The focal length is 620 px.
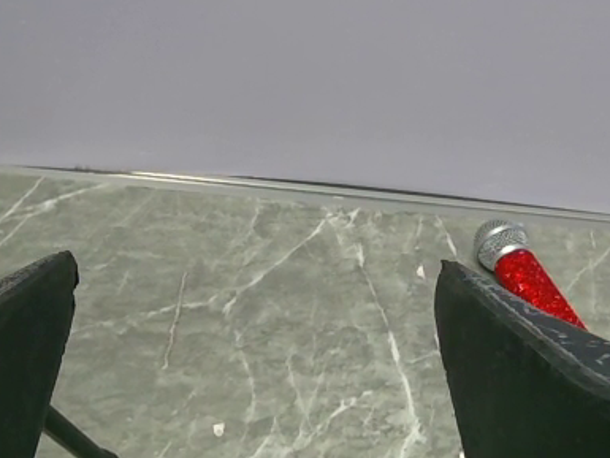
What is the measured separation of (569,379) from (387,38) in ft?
1.796

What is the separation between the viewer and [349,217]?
0.651m

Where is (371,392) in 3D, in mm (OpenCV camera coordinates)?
(51, 127, 492)

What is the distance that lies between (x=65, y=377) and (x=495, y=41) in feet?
1.584

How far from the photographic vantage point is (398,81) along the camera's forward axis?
0.620m

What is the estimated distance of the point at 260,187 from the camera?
670mm

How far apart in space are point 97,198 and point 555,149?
0.486 meters

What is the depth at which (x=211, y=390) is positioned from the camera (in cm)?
47.3

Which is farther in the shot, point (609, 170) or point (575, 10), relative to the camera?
point (609, 170)

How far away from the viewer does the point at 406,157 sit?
0.679 m

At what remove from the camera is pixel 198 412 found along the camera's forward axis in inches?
18.00

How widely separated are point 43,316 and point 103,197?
51.8 cm

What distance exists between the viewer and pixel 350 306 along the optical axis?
0.558 m

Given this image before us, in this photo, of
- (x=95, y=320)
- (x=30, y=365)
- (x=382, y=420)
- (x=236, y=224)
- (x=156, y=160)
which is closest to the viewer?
(x=30, y=365)

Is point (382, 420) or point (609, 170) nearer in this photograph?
point (382, 420)

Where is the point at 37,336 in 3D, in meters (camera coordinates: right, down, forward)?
(-0.055, 0.022, 0.126)

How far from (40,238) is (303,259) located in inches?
9.72

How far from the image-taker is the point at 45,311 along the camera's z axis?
0.130 m

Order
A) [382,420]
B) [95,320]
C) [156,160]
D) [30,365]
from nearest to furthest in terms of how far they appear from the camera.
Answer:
[30,365], [382,420], [95,320], [156,160]

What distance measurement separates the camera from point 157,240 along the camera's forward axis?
1.926 ft

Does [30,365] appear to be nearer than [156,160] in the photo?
Yes

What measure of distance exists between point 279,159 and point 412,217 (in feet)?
0.513

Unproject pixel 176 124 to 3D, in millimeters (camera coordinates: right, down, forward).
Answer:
(-136, -111, 646)
